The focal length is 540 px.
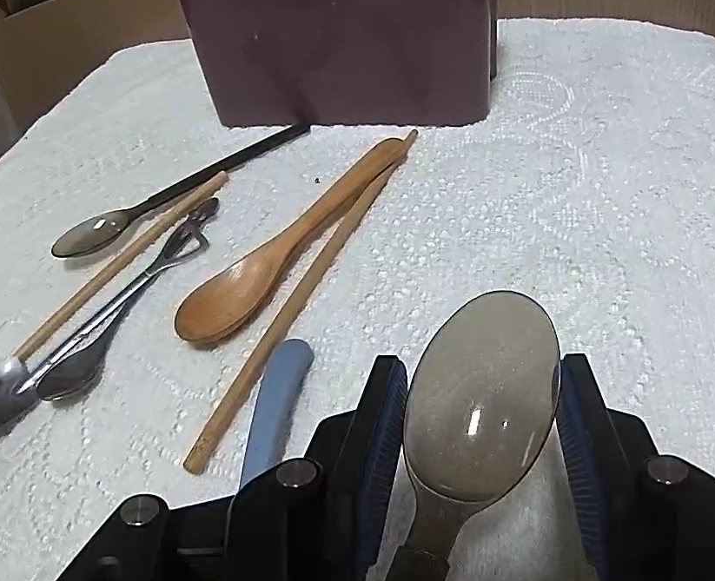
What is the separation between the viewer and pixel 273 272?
0.220m

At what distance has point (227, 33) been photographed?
0.919ft

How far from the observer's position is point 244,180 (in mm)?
286

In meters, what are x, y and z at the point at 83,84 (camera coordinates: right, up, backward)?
(-0.290, 0.193, -0.465)

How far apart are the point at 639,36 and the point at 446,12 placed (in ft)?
0.655

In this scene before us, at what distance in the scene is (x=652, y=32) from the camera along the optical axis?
33.2 cm

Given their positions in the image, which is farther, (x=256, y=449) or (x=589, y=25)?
(x=589, y=25)

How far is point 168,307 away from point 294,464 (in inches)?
6.44

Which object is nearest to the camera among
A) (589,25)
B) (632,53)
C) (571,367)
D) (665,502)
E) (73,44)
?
(665,502)

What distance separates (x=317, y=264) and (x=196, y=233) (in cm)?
7.7

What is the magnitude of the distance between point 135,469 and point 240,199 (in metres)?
0.150

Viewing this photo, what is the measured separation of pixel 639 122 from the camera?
0.255 meters

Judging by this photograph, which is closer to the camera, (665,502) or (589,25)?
(665,502)

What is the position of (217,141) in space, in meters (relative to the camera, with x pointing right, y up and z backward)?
(-0.091, 0.090, -0.322)

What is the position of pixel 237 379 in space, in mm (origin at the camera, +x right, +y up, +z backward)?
(-45, -33, -192)

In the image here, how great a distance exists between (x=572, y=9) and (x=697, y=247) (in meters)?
0.275

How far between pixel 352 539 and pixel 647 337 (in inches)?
5.65

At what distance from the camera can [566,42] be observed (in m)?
0.339

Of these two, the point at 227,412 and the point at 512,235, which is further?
the point at 512,235

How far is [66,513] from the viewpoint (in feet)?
0.549

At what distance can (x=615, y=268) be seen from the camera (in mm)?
193

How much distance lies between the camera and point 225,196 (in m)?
0.279

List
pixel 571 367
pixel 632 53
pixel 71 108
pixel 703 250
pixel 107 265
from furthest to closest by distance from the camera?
1. pixel 71 108
2. pixel 632 53
3. pixel 107 265
4. pixel 703 250
5. pixel 571 367
